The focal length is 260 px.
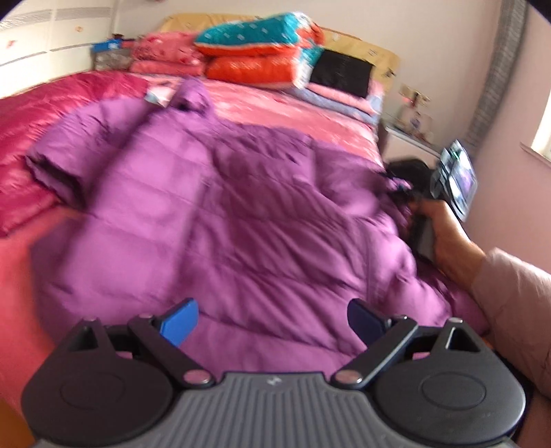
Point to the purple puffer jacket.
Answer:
[214, 214]

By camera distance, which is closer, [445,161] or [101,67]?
[445,161]

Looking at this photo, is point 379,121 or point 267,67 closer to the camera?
point 267,67

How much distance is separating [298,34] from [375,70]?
615 mm

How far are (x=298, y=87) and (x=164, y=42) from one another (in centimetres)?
99.5

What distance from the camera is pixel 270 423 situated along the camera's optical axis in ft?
0.151

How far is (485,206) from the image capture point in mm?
1139

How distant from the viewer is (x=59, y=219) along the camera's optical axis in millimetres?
222

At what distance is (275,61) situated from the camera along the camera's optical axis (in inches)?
42.90

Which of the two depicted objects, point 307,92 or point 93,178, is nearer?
point 93,178

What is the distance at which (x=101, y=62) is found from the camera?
5.034ft

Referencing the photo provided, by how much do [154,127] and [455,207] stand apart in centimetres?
42.7

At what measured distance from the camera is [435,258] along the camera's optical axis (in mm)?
296

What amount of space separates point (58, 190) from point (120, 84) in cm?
24.7

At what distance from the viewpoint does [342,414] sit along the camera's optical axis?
47 mm

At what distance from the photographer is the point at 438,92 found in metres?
1.312

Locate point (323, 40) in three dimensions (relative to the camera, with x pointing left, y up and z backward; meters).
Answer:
(-0.308, 1.244, -1.212)

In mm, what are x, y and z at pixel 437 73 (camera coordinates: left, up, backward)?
(-1150, 1176, -1238)
